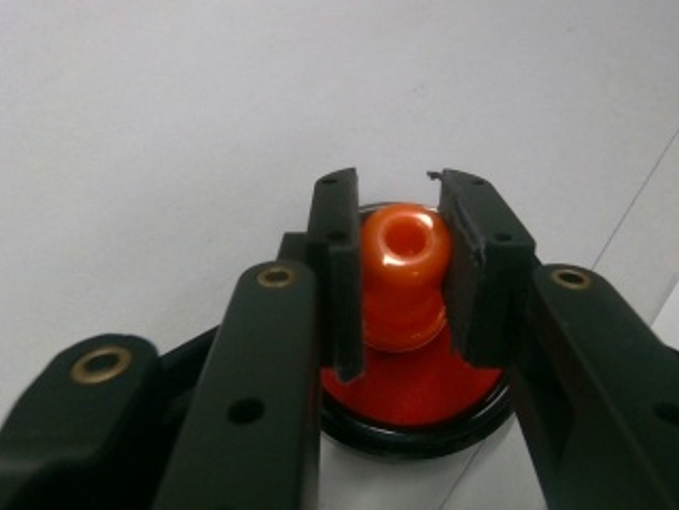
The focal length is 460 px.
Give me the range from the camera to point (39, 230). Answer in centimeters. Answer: 14.2 centimeters
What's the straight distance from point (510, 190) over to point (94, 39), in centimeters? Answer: 17.1 centimeters
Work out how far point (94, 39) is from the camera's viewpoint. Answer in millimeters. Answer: 188 millimeters
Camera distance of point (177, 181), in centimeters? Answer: 15.1 centimeters
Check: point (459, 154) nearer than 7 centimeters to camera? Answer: No
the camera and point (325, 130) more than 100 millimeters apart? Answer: Yes
